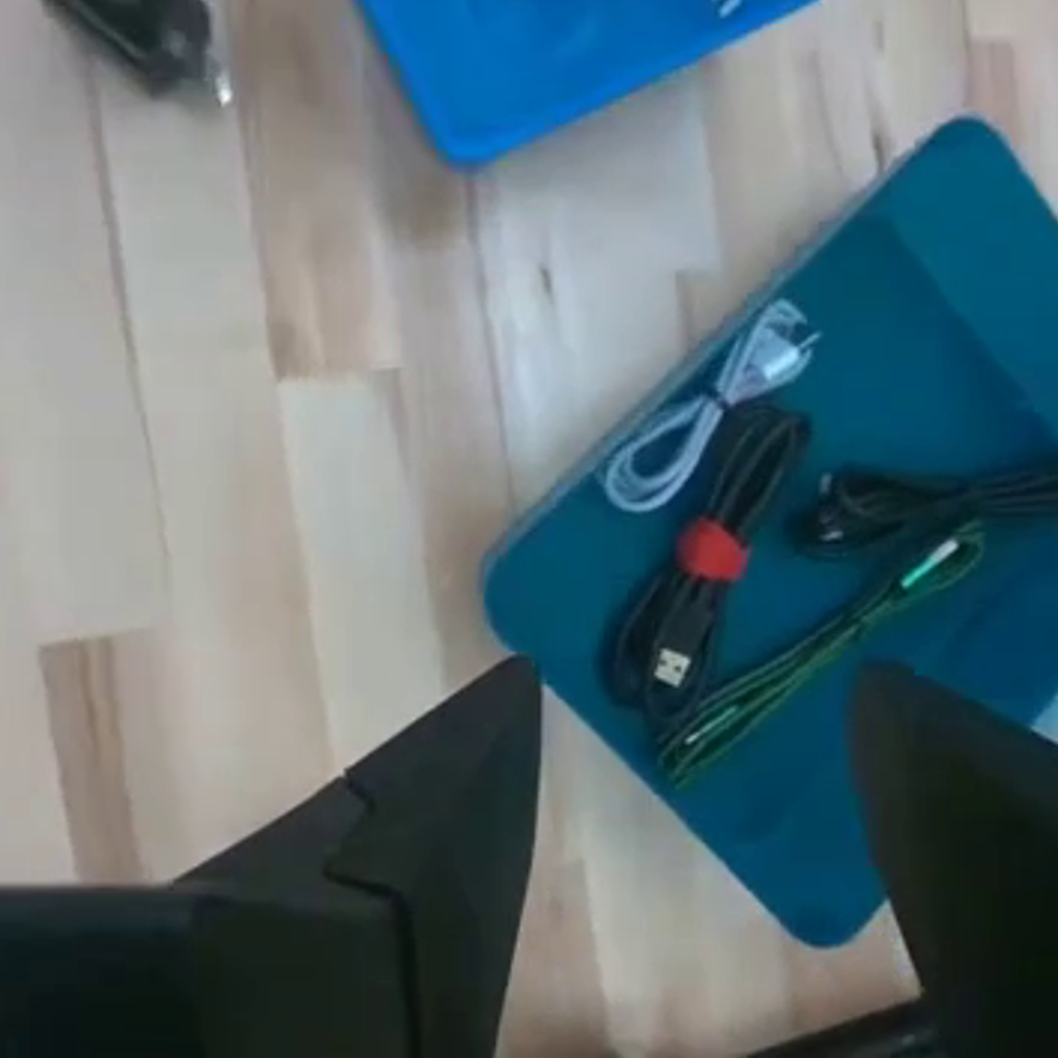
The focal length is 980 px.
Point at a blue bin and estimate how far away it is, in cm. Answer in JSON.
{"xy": [984, 369], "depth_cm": 42.8}
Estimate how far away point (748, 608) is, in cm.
39.7
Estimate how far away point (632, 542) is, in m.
0.379
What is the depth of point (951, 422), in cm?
42.5
